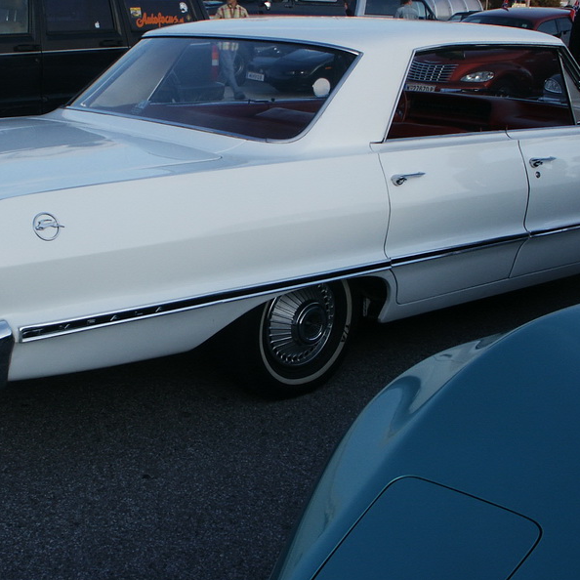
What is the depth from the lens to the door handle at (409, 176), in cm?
390.1
